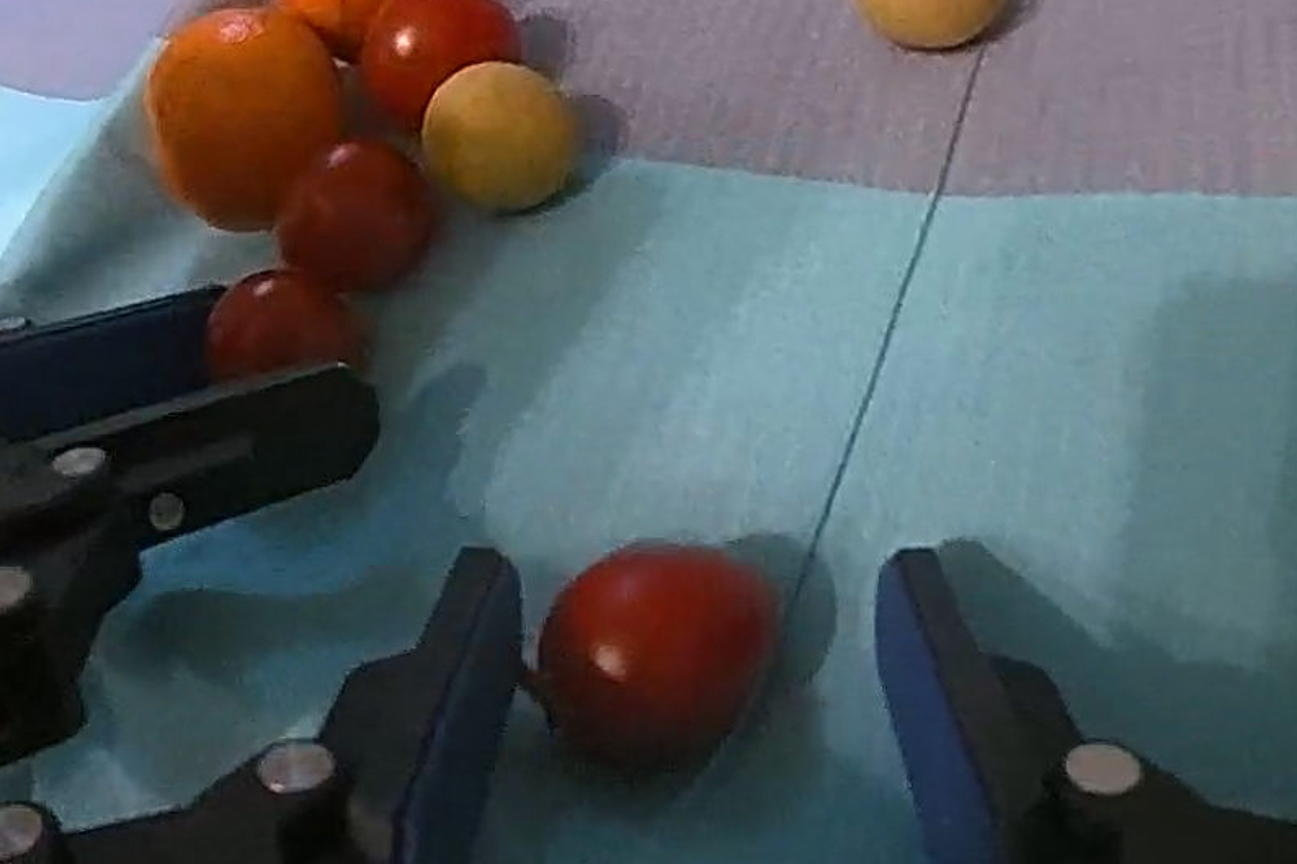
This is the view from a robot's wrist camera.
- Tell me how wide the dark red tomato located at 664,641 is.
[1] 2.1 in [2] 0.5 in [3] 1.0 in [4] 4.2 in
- [3]
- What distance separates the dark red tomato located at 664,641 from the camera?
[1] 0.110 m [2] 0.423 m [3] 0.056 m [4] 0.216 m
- [1]
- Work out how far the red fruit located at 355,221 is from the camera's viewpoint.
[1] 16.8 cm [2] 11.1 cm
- [1]
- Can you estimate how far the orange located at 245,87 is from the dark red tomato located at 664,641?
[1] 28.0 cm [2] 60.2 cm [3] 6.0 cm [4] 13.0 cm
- [4]
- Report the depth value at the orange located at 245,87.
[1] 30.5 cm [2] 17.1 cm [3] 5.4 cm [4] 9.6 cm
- [2]
